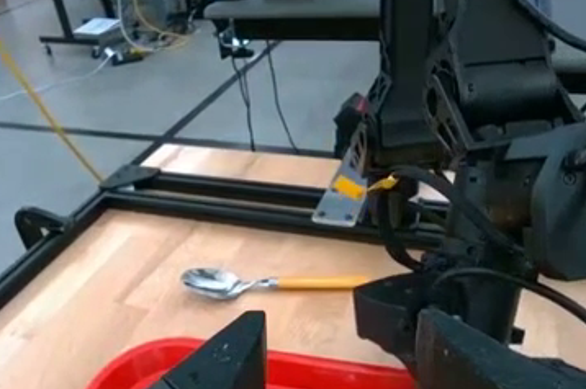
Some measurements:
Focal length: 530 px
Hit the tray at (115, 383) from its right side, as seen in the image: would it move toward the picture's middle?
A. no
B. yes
A. no
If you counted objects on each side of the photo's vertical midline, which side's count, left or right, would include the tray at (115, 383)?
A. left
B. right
A. left
